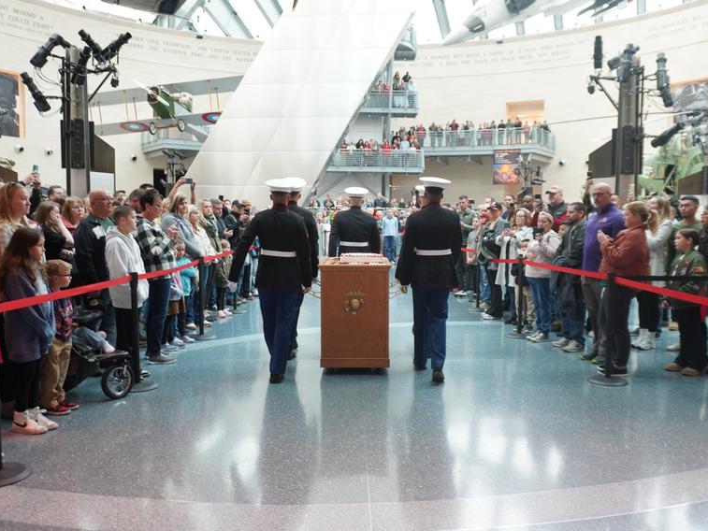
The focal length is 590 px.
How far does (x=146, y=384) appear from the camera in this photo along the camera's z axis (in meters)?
4.71

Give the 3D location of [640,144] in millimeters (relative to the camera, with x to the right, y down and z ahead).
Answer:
(4608, -1950, 9376)

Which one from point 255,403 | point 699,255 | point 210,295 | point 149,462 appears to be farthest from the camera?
point 210,295

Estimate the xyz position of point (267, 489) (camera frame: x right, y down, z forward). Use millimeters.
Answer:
(-425, 1108, 2911)

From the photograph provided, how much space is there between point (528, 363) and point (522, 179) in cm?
2376

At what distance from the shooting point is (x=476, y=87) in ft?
103

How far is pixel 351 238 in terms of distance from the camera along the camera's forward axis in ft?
22.0

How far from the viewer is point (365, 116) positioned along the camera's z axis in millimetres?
28370

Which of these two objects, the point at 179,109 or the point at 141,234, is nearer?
the point at 141,234

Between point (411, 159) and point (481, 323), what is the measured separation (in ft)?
66.5

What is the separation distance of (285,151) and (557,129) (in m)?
21.1

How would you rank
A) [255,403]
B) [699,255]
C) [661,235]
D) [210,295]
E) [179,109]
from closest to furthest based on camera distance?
[255,403] → [699,255] → [661,235] → [210,295] → [179,109]

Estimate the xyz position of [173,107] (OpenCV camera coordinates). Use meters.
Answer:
(-5.71, -4.99, 18.68)

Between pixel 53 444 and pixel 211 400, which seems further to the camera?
pixel 211 400

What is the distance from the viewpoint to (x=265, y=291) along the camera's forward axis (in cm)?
500

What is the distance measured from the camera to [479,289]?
344 inches

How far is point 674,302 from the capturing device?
17.2ft

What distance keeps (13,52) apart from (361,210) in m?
22.6

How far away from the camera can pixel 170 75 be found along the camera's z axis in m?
28.7

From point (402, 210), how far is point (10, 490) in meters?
19.3

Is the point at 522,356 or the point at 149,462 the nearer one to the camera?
the point at 149,462

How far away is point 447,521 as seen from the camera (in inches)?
102

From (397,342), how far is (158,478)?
371 cm
